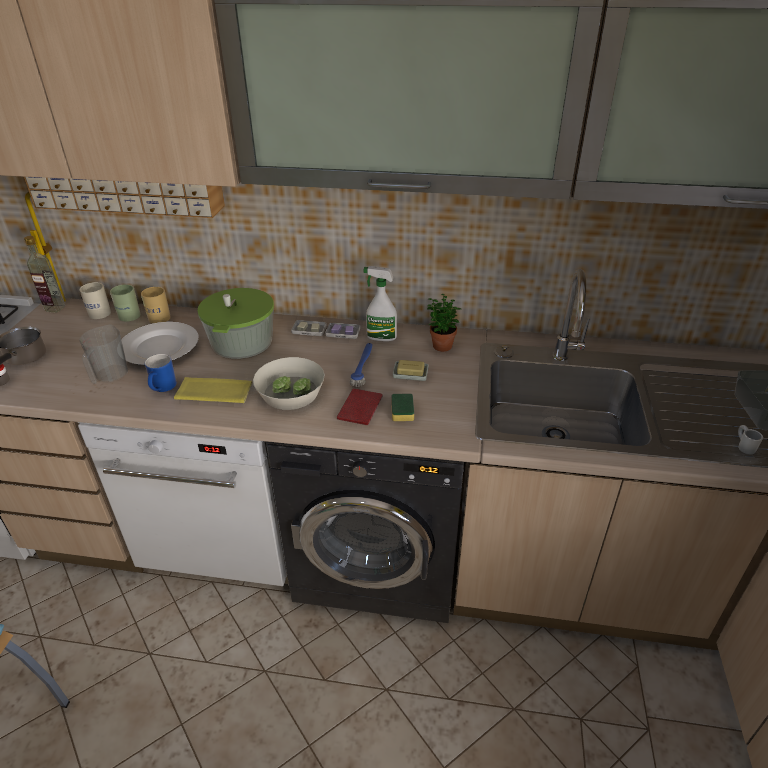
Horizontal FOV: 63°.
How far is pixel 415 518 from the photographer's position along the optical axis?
1946 millimetres

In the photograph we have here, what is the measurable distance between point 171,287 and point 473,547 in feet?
4.767

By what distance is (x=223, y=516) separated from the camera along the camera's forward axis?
6.972ft

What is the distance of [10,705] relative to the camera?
2082 millimetres

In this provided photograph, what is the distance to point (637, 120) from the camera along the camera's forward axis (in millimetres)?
1494

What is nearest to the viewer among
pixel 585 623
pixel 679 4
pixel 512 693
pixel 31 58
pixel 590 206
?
pixel 679 4

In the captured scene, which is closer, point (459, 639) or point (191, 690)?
point (191, 690)

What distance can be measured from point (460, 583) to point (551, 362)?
807 mm

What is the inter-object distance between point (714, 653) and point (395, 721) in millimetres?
1154

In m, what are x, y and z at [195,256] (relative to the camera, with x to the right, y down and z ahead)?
(-0.684, -0.463, 2.266)

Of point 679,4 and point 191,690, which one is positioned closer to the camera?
point 679,4

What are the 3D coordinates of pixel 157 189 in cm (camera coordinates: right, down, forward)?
(-72.9, -62.6, 201.1)

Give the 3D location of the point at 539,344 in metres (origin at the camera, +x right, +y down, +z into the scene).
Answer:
(0.541, -0.137, 2.170)

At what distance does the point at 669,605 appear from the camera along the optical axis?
79.46 inches

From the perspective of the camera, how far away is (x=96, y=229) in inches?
89.09

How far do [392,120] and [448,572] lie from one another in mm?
1422

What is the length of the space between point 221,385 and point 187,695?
3.487ft

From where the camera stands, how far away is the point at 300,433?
71.15 inches

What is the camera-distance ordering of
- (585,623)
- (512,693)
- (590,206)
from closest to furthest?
(590,206) < (512,693) < (585,623)

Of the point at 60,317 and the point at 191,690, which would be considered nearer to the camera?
the point at 191,690

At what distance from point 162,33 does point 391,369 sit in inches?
44.13

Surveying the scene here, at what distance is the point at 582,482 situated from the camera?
1.760 m

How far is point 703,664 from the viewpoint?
2.176m
